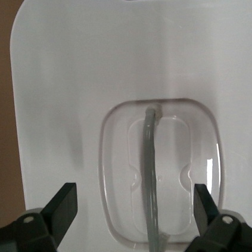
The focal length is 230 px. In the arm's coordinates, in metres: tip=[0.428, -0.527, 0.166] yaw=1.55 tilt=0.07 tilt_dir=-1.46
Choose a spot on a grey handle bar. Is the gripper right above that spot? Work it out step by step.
Grey handle bar: at (151, 157)
Where the gripper would land: (138, 186)
Error right in the picture ~ 0.010 m
Error up in the picture ~ 0.025 m
Picture right, in the arm's axes = (cos(yaw), sin(yaw)) = (cos(1.55), sin(1.55)) = (0.021, 1.000)
Picture up, in the arm's axes = (-sin(yaw), cos(yaw)) = (-1.000, 0.021)
Move = error right * picture right + error up * picture up = 0.010 * (0.021, 1.000) + 0.025 * (-1.000, 0.021) = (-0.025, 0.011) m
Target = tip + move = (0.428, -0.527) + (-0.025, 0.011) = (0.403, -0.516) m
Distance to move = sqrt((-0.025)**2 + 0.011**2) = 0.027 m
Lined up (within 0.02 m)? 0.027 >= 0.02, so no
